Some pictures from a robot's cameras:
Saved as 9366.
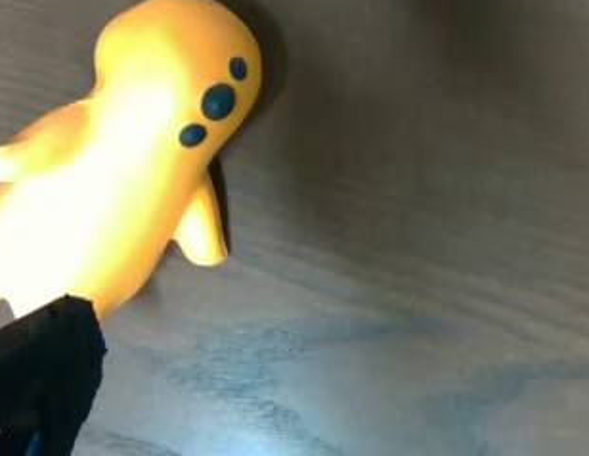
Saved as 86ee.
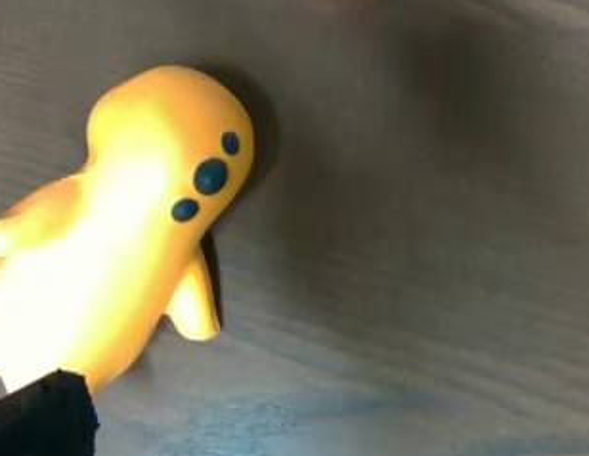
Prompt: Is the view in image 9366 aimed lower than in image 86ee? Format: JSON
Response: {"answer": "yes"}

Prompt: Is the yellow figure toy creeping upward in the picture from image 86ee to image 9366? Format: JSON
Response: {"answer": "yes"}

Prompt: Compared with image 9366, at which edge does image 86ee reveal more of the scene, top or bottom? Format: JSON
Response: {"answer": "top"}

